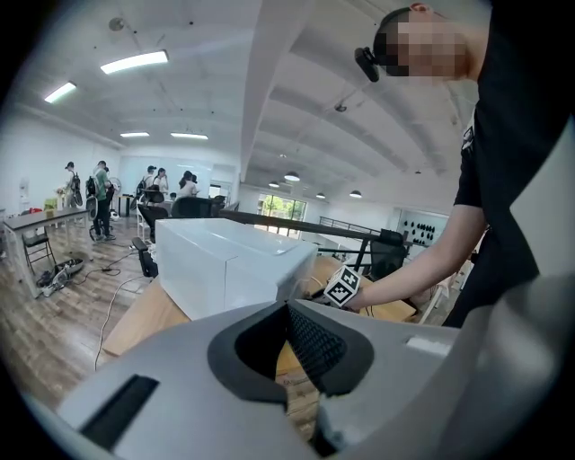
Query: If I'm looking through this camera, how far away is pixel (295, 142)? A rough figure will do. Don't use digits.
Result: fourteen feet
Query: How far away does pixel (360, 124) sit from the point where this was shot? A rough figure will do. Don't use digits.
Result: nine feet
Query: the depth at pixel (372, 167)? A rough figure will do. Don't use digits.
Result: fifteen feet
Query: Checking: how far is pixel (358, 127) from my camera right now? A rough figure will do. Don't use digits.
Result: nine feet
